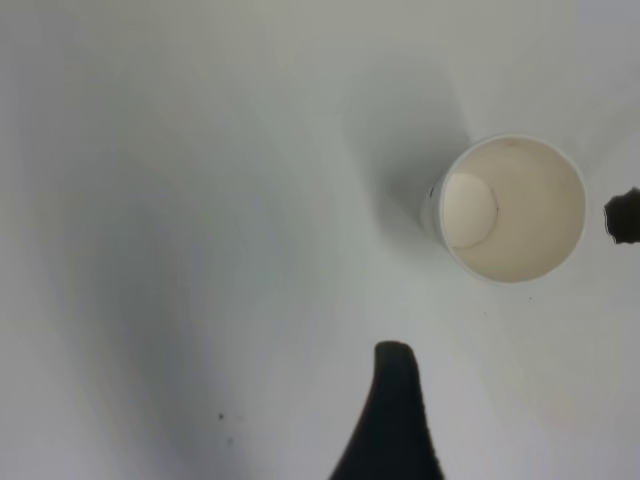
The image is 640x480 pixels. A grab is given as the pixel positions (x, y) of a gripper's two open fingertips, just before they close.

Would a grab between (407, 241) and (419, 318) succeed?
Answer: No

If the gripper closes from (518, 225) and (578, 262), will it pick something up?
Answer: Yes

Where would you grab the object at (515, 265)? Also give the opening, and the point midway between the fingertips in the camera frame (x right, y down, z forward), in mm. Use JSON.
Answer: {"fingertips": [[489, 190], [503, 298]], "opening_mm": 70, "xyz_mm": [108, -1, 394]}

